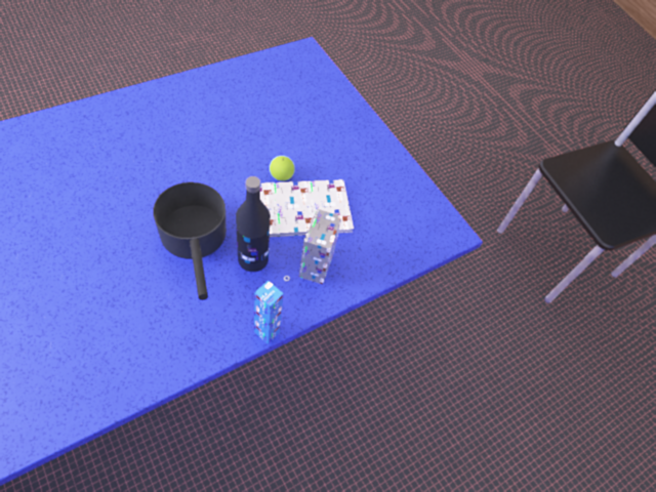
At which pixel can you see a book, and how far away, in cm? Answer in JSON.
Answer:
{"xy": [302, 204], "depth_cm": 142.8}

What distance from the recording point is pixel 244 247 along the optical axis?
1.232 meters

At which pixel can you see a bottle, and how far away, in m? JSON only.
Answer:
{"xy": [252, 229], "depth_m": 1.163}

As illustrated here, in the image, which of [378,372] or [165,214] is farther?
[378,372]

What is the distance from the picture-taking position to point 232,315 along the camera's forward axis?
4.107ft

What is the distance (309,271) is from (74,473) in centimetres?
112.7

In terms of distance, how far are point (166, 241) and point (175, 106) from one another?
1.692 feet

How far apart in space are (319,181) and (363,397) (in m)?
0.911

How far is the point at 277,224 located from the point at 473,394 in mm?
1134

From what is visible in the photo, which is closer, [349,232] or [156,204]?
[156,204]

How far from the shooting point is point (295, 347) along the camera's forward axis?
2065mm

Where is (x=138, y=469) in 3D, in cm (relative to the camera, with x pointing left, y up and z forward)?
(62.3, -73.8, 177.3)

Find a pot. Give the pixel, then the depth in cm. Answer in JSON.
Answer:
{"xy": [190, 219], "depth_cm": 137.6}

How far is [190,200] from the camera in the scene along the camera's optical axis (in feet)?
4.533

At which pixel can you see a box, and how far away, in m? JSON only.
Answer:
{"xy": [319, 246], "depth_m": 1.190}

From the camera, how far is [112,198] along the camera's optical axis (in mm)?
1389

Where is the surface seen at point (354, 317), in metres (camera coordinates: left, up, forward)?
(-0.105, -0.286, 2.164)

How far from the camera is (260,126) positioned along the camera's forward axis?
1.585 m

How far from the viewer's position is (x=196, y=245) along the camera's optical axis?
1.227 meters

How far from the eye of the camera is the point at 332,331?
211.9 cm
